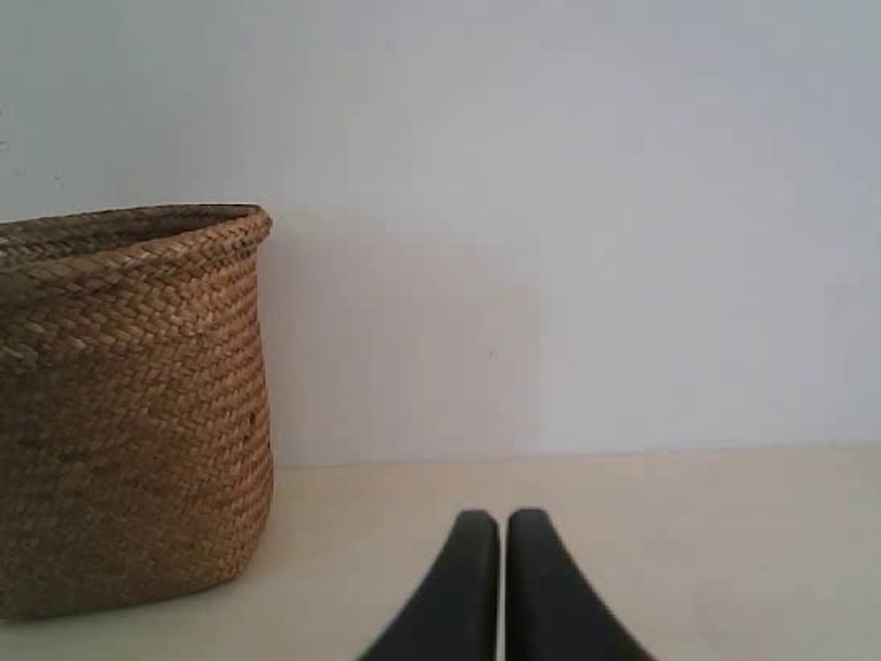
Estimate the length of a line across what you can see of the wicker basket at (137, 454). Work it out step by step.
True span ≈ 29.5 cm
Opposite edges: (135, 209), (135, 602)
Apparent span = 602 - 209 = 393 px
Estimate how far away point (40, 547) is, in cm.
47.8
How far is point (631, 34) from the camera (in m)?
0.568
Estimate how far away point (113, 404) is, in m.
0.459
